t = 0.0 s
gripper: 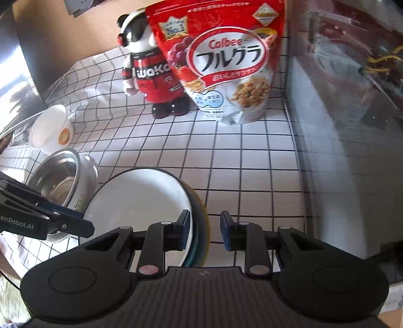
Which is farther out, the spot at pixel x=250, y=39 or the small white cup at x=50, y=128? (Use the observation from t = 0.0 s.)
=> The small white cup at x=50, y=128.
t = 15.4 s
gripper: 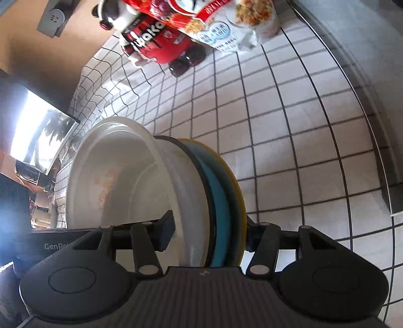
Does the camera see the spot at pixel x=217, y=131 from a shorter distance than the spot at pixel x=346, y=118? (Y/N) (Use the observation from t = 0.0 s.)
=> N.
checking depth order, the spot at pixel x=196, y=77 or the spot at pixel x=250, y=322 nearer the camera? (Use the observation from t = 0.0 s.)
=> The spot at pixel x=250, y=322.
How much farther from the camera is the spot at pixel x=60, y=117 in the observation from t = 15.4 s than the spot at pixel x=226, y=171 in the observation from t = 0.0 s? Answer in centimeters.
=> 16.6 cm.
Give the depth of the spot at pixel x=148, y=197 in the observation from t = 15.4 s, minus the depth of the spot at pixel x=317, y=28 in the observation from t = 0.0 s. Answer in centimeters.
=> -5.9 cm.
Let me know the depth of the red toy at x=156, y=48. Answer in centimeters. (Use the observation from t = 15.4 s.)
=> 27.9 cm.
